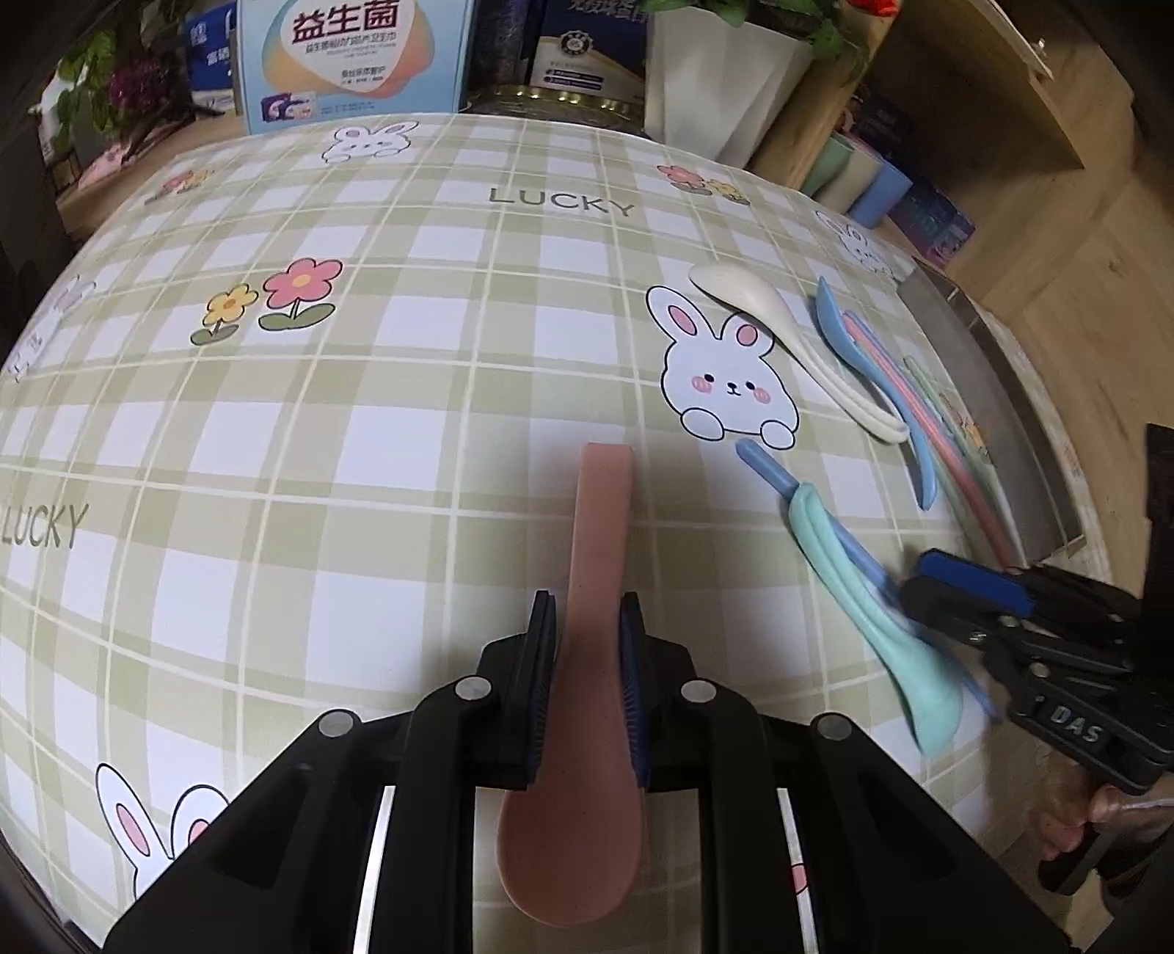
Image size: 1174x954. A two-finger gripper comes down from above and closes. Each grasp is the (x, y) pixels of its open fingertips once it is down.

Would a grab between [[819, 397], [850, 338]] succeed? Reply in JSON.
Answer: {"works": true}

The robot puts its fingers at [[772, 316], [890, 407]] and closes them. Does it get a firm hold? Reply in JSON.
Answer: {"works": false, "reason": "finger_hits_object"}

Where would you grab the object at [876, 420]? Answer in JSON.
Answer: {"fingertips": [[808, 392], [855, 338]]}

